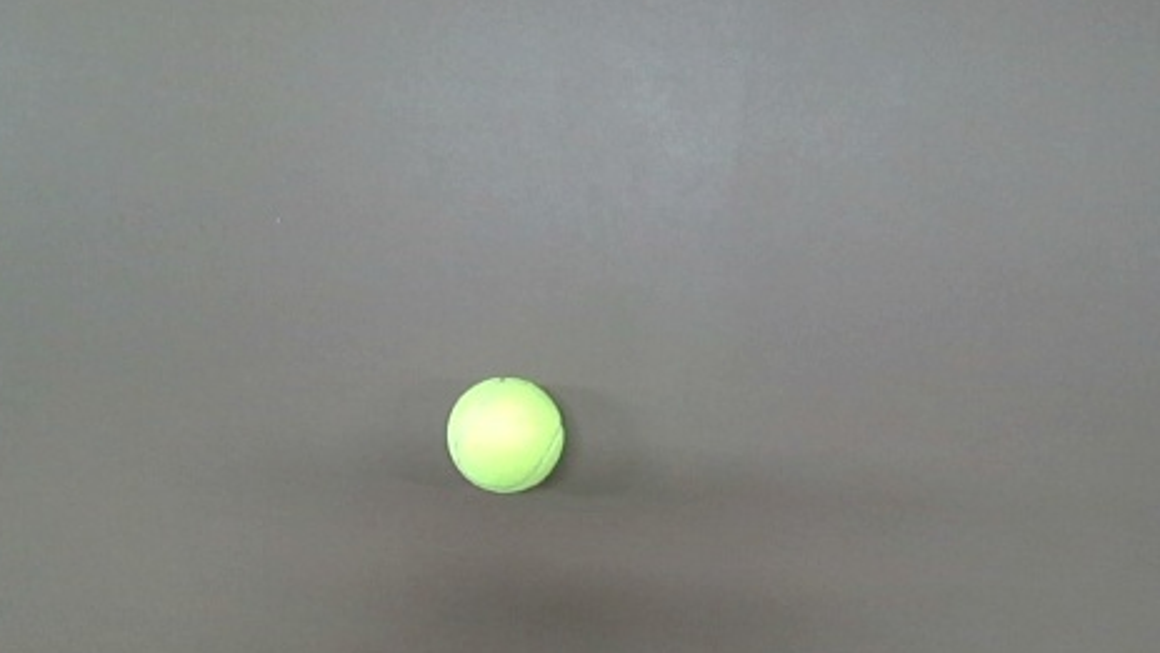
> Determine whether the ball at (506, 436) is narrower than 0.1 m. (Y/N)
Y.
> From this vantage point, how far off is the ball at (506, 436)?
The depth is 532 mm.
